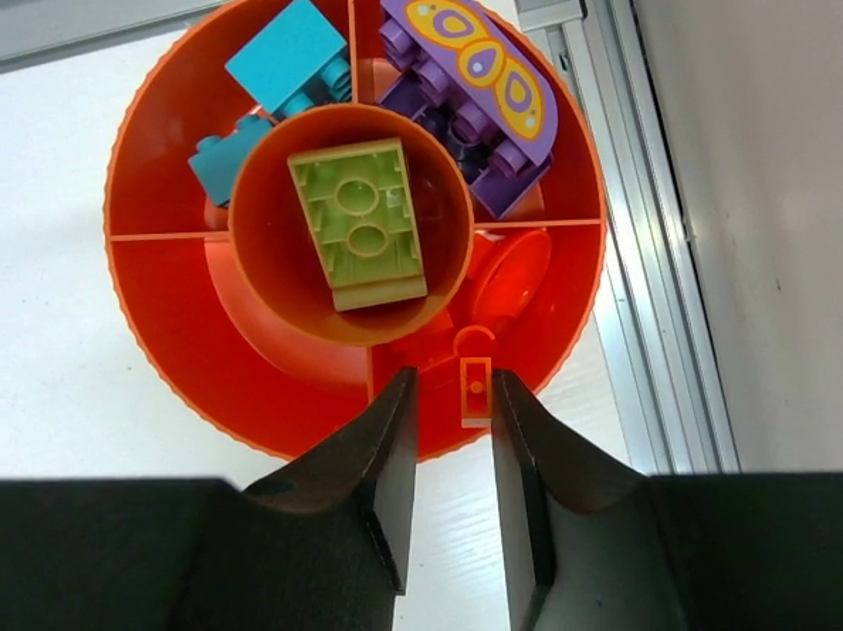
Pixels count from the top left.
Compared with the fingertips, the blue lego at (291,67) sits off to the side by 47 mm to the left.
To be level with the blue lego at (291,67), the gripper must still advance 77 mm.
